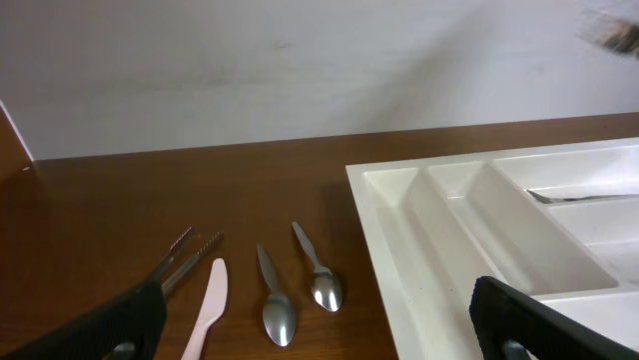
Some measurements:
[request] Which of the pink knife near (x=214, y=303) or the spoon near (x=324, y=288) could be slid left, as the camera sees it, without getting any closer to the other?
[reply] the pink knife
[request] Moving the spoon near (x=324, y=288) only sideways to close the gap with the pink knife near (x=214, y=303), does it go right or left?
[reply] left
